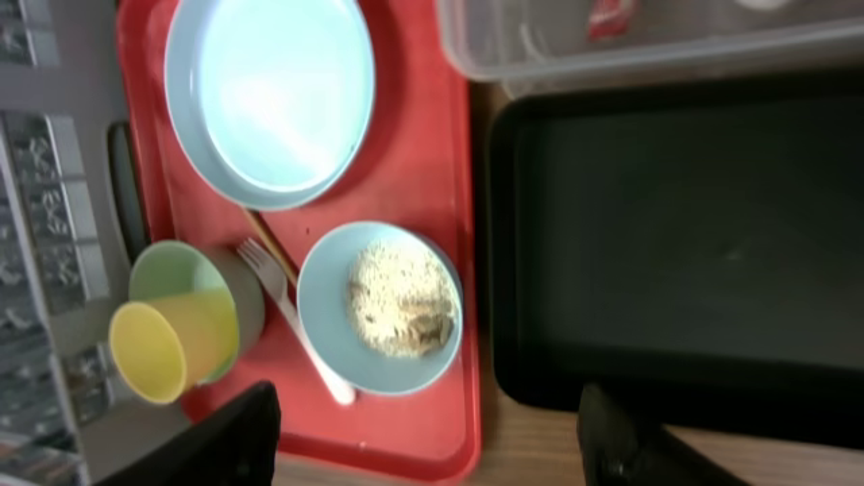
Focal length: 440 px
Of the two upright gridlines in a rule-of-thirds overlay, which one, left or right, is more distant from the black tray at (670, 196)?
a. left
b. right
a
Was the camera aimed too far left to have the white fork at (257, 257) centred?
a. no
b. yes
a
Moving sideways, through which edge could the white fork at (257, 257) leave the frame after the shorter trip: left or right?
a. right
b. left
b
